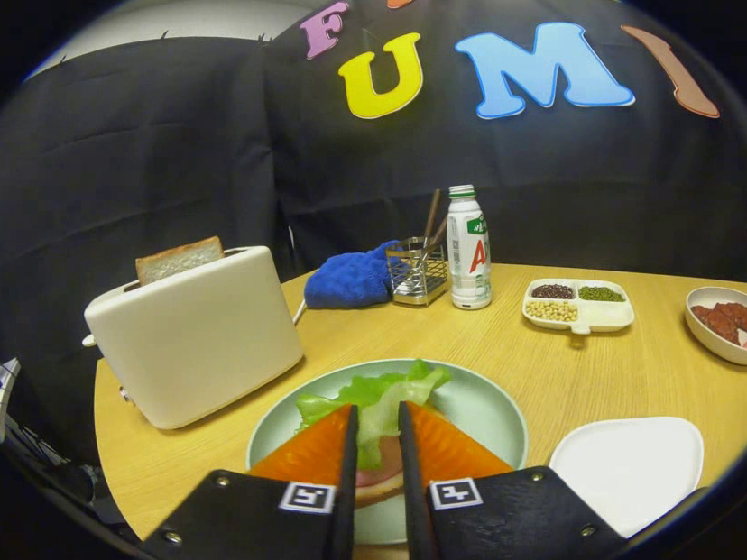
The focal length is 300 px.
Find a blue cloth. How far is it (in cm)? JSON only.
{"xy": [347, 285], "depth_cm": 50.2}
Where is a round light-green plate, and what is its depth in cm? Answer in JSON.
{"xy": [475, 404], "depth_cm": 21.7}
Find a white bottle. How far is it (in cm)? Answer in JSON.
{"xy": [467, 240], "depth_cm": 40.1}
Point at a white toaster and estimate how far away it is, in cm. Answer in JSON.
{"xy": [195, 335], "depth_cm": 24.3}
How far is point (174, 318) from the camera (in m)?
0.226
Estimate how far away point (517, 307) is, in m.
0.417
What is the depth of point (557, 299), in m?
0.373
